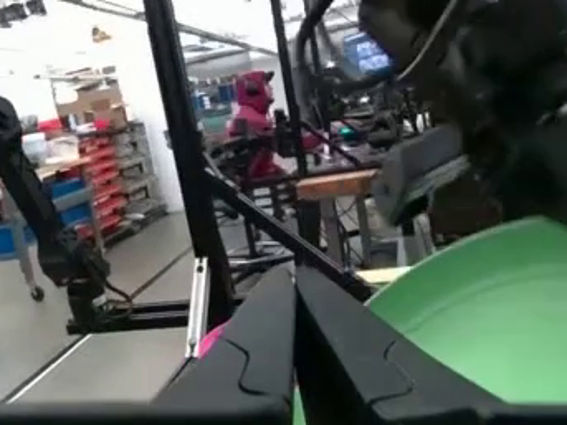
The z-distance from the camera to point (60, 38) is 527.7 cm.
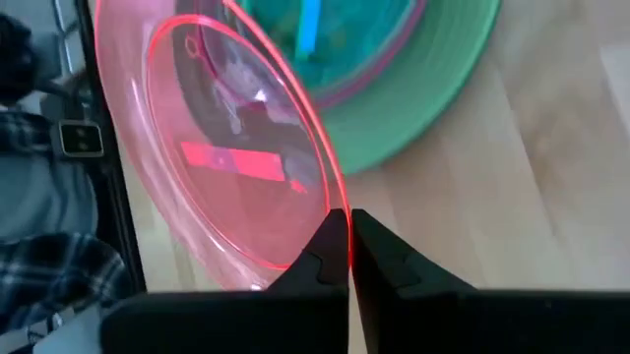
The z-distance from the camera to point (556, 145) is 19.4 cm.
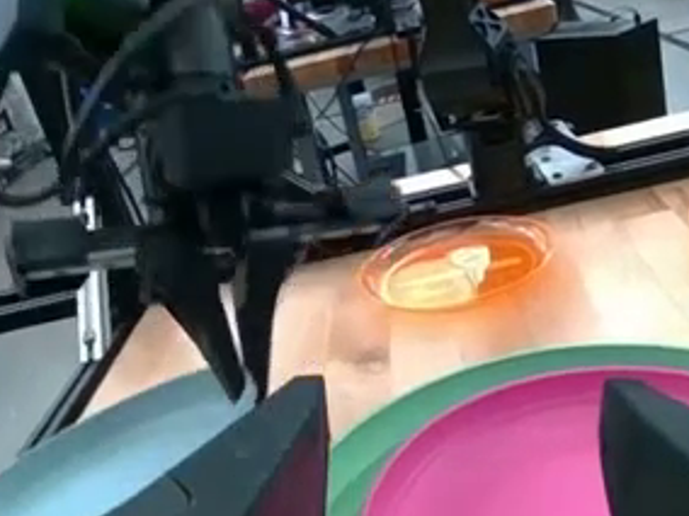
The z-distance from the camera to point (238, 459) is 7.8 cm.
